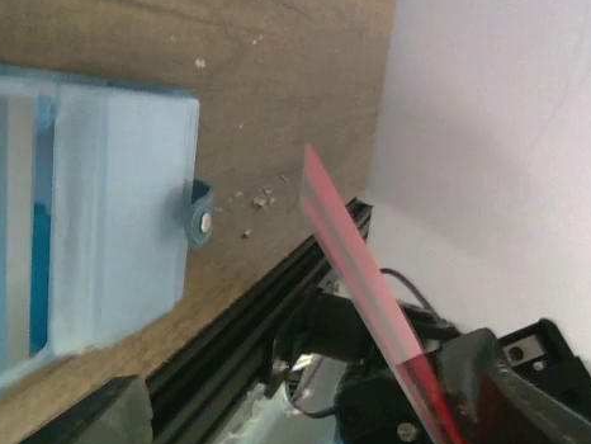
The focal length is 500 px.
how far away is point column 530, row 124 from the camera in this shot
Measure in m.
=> ~0.67m.
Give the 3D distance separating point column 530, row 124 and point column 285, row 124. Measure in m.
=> ~0.45m.
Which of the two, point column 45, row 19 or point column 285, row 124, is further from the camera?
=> Point column 285, row 124.
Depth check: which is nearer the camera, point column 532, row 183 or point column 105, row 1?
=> Point column 105, row 1.
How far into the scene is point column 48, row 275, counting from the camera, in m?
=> ~0.17m.
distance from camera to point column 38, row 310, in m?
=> ~0.17m.
